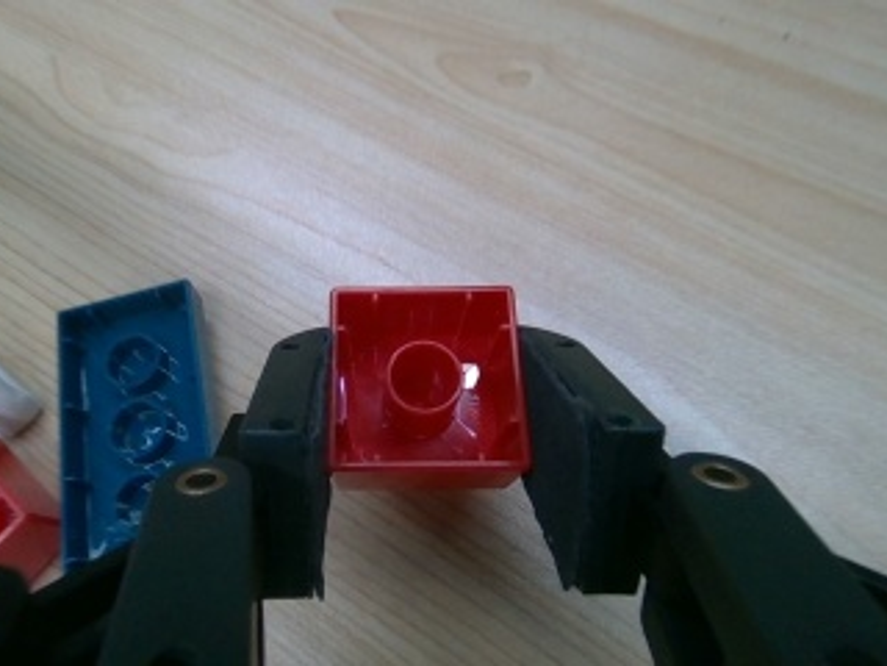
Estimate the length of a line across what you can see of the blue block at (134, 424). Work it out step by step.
Real size ~ 3.1 cm
Opposite edges: (59, 426), (211, 422)
Size in the image = sqrt((211 - 59)**2 + (426 - 422)**2) = 152 px
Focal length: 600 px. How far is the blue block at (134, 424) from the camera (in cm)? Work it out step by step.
Distance = focal length * real size / size in the image = 600 * 3.1 / 152 = 12.2 cm
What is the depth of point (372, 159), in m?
0.164
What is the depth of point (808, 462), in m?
0.123
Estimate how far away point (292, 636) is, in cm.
11.9
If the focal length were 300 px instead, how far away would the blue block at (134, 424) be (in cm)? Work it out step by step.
Distance = focal length * real size / size in the image = 300 * 3.1 / 152 = 6.1 cm
